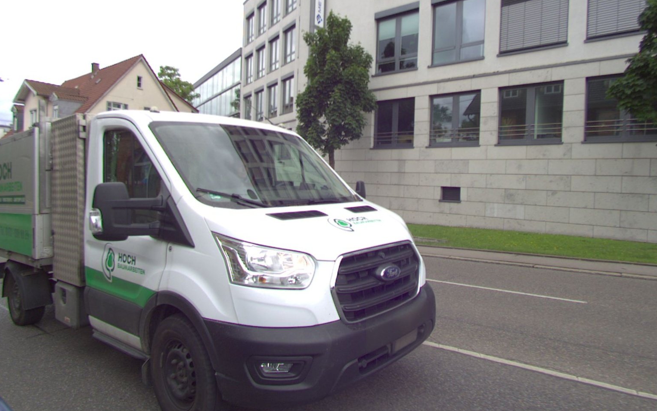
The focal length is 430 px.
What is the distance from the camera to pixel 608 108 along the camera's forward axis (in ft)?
52.9

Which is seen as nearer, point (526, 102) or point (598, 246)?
point (598, 246)

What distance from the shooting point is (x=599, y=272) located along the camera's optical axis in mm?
8547

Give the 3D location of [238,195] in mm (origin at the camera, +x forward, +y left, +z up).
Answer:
(4192, 886, 102)

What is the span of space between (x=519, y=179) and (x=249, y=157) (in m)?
12.4

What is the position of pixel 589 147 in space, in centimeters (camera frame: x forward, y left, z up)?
(1329, -808, 175)

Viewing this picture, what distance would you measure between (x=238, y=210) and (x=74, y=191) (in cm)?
136

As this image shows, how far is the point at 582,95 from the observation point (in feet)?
43.9

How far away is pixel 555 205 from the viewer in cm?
1398

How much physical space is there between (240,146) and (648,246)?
1186 cm

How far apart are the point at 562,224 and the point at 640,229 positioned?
2.04m

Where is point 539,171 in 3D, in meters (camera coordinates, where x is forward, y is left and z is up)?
(14.25, -6.96, 1.12)

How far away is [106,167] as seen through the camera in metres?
3.55

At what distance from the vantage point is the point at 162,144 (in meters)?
4.21

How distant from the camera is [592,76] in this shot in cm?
1323

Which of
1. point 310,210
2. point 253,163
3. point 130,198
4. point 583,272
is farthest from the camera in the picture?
point 583,272

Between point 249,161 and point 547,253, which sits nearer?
point 249,161

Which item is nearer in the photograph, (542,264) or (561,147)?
(542,264)

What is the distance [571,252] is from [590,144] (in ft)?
14.0

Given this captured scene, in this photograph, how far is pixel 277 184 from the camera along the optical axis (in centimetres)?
469

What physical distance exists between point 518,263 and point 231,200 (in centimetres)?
770

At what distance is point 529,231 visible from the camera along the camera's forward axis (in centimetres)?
1452

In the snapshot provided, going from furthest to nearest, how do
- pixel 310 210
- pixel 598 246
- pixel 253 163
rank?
1. pixel 598 246
2. pixel 253 163
3. pixel 310 210
